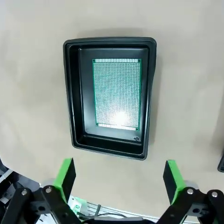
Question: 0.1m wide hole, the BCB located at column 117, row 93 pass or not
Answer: Yes

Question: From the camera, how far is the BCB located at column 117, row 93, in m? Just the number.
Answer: 0.271

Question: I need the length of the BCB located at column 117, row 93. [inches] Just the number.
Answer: 4.7

